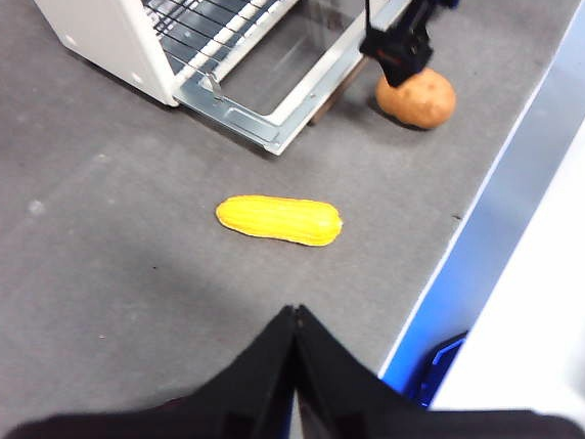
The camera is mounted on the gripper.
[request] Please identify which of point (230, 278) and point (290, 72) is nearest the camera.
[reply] point (230, 278)
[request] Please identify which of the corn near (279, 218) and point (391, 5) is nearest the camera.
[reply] the corn near (279, 218)
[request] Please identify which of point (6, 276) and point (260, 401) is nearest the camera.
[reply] point (260, 401)
